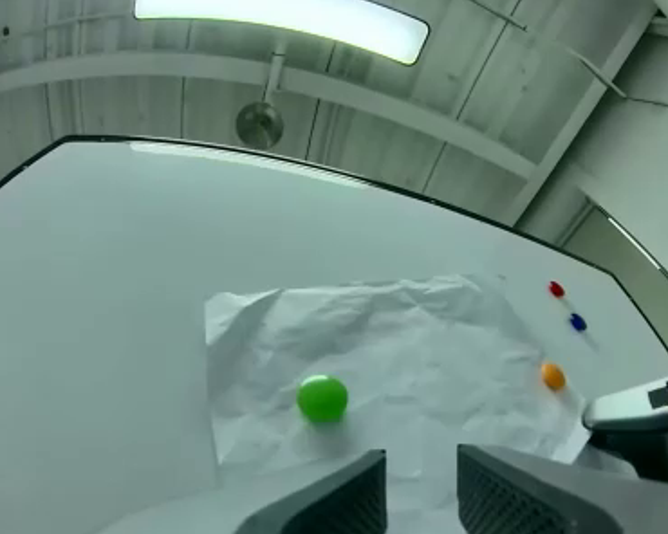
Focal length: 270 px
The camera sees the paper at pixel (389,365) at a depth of eighteen centimetres.
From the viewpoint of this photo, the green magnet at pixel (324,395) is fourteen centimetres away.
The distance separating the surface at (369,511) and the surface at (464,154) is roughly one hundred eighty-one centimetres.
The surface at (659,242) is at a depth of sixty-three centimetres.
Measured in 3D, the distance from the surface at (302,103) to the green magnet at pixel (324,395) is one hundred fifty-eight centimetres.
